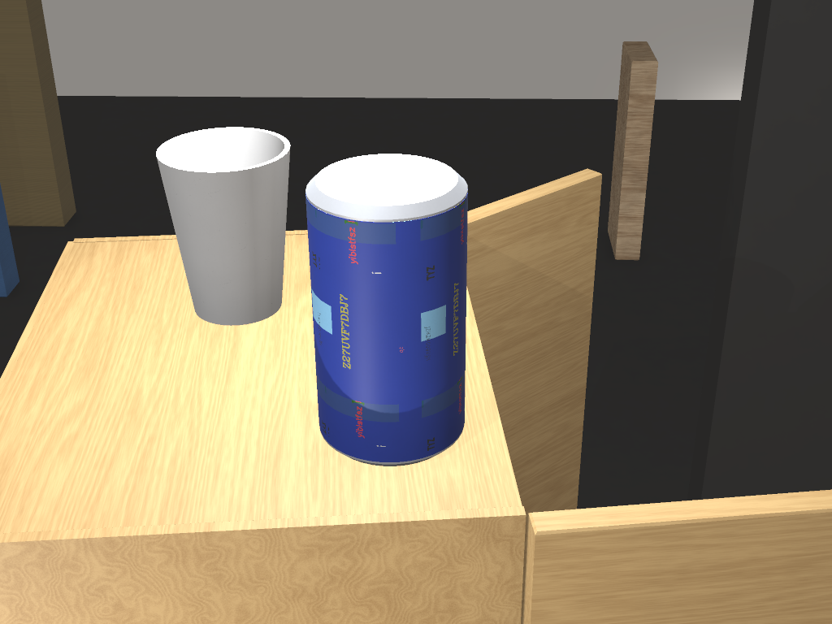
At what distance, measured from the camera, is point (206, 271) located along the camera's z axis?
0.577 metres

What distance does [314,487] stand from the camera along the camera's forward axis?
1.535 ft

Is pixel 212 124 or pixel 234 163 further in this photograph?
pixel 212 124

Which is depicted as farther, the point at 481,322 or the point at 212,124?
the point at 212,124

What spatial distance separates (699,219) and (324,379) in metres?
3.578

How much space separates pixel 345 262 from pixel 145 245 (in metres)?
0.289

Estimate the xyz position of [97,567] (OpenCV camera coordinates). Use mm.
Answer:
(-129, 103, 447)

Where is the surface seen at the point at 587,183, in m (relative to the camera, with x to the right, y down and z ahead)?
(0.122, -0.091, 0.783)

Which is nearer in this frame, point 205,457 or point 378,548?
point 378,548

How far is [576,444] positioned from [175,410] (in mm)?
449

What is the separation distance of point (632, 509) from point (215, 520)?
0.558 ft

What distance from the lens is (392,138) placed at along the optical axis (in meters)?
4.662

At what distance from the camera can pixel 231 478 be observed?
0.474m

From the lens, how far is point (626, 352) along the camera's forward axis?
3.073 metres

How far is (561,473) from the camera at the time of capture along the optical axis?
895mm

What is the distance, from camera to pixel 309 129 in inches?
187.89

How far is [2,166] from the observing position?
3.770m
